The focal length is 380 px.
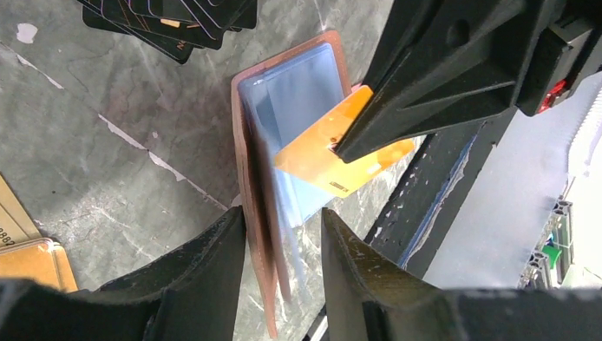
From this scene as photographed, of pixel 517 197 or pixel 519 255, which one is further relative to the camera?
pixel 519 255

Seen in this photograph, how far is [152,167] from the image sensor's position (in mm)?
178

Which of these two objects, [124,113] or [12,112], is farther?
[124,113]

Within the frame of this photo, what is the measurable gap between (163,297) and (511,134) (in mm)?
505

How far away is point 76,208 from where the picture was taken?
6.28 inches

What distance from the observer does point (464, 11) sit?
0.120 metres

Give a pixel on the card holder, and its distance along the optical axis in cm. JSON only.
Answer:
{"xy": [296, 100], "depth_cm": 21.7}

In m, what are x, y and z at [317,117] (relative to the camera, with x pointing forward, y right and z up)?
(0.229, 0.010, 0.032)

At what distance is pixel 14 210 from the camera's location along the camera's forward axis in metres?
0.143

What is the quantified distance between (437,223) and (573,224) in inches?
23.61

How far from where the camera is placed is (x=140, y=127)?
169mm

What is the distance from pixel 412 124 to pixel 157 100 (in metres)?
0.119

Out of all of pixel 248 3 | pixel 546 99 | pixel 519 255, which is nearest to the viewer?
pixel 546 99

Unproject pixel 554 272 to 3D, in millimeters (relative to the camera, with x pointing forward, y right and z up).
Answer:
(805, 548, -221)

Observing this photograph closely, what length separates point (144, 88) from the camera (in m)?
0.166

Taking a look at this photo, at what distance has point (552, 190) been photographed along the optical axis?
0.688 meters

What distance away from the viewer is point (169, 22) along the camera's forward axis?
0.530 ft

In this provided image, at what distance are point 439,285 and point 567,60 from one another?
1.168ft

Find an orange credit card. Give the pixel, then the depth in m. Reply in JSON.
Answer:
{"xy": [322, 164], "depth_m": 0.187}
